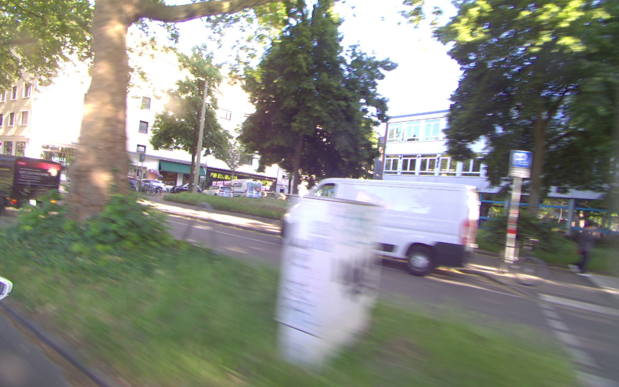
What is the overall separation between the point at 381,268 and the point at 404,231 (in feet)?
3.50

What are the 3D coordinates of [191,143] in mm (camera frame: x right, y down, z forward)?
(-10783, -5087, 28597)

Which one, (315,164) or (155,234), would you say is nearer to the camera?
(155,234)

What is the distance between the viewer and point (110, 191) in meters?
5.21

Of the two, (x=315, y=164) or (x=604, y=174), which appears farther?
(x=315, y=164)

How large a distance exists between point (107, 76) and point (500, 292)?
8535 millimetres

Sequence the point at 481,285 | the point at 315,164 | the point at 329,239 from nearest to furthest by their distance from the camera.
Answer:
the point at 329,239 → the point at 481,285 → the point at 315,164

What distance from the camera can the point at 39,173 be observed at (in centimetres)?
862

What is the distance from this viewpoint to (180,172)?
4195 centimetres

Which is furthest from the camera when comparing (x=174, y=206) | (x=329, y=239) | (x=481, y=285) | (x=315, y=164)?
(x=315, y=164)

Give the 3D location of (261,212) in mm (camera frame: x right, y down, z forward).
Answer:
(-2781, 552, 17838)

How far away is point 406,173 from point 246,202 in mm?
25255

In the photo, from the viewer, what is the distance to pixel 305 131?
51.4 feet

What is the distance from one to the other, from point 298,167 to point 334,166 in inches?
101

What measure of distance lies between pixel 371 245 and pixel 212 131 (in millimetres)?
28919

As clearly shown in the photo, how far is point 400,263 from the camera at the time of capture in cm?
922

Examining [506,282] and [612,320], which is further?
[506,282]

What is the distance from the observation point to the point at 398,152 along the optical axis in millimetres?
37573

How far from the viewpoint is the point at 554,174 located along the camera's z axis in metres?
15.1

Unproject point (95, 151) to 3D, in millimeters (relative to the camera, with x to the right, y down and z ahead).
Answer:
(-3471, -793, 5120)

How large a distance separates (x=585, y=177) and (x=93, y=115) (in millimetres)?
20152

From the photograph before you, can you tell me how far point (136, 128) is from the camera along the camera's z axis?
3925cm

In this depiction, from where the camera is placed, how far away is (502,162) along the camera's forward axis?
49.3 feet
